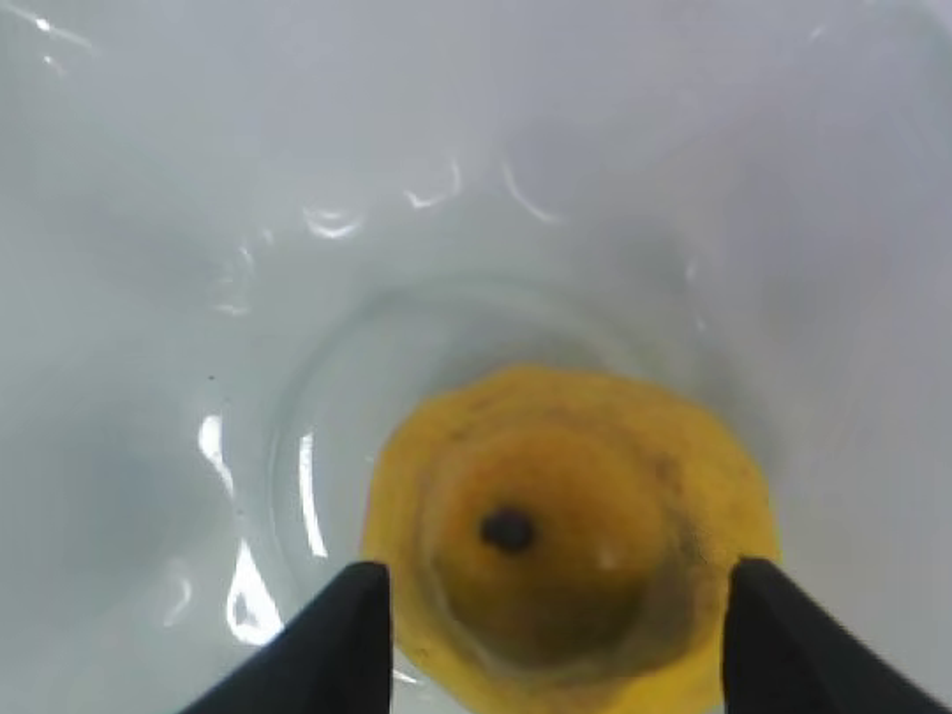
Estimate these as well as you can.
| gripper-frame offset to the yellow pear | 1 mm to the right, then 14 mm up, then 5 mm forward |
